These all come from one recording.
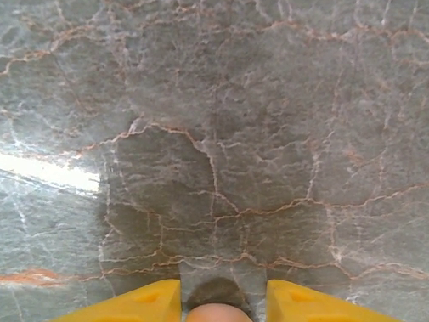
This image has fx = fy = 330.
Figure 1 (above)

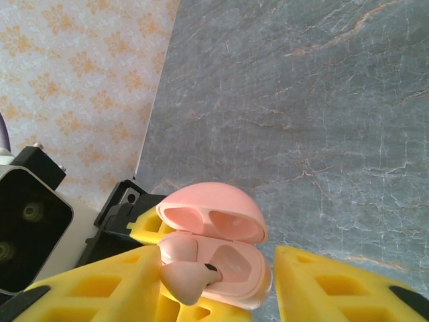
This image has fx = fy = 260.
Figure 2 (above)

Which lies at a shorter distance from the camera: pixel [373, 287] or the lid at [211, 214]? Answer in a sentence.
Between the lid at [211, 214] and pixel [373, 287], the nearer to the camera turns out to be pixel [373, 287].
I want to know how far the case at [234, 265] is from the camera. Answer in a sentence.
The case at [234, 265] has a depth from the camera of 9.9 cm.
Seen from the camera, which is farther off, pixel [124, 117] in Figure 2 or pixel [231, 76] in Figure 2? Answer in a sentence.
Of pixel [124, 117] in Figure 2 and pixel [231, 76] in Figure 2, the more remote from the camera is pixel [124, 117] in Figure 2.
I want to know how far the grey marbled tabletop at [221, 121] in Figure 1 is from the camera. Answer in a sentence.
The grey marbled tabletop at [221, 121] in Figure 1 has a depth from the camera of 7.4 cm.
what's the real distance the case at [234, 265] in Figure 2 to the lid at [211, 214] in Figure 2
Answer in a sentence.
The estimated distance from the lid at [211, 214] in Figure 2 to the case at [234, 265] in Figure 2 is 2.1 cm.
